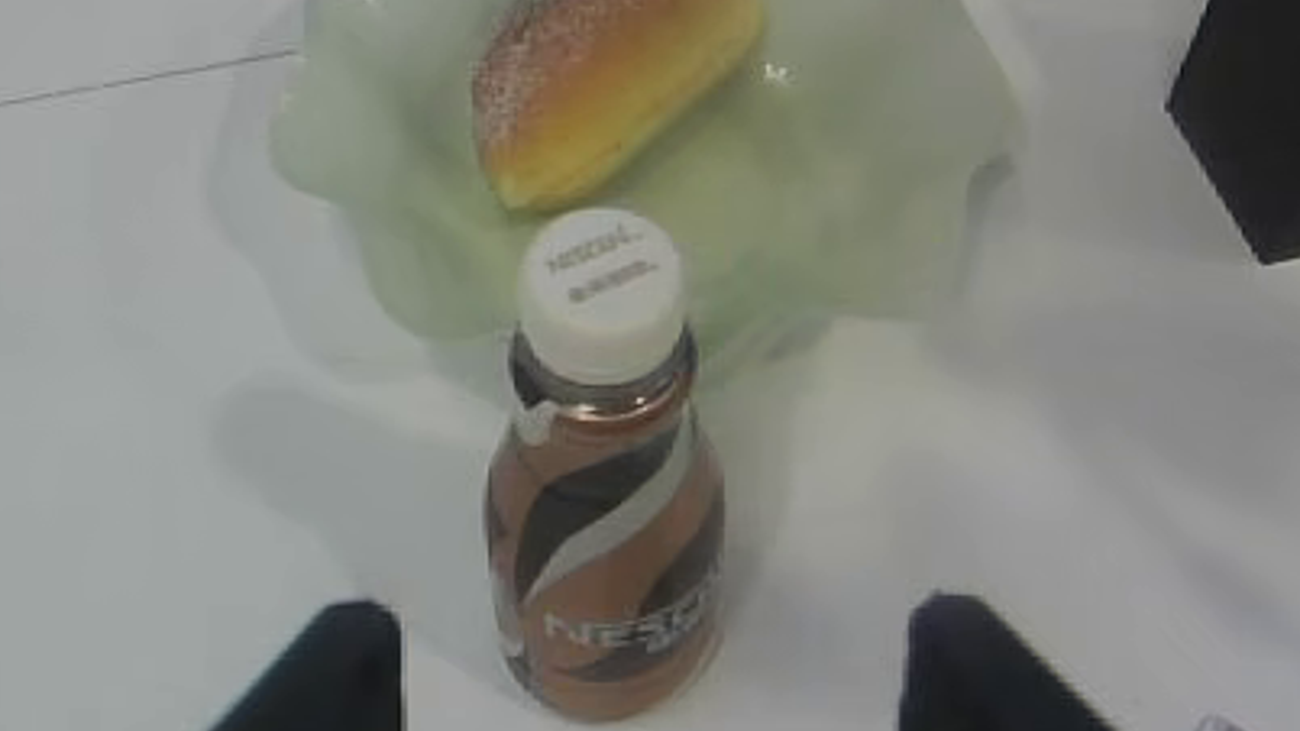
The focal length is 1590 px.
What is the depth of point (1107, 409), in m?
0.474
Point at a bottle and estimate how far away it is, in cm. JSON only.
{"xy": [603, 493], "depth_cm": 32.9}
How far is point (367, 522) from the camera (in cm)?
45.0
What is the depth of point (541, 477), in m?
0.332
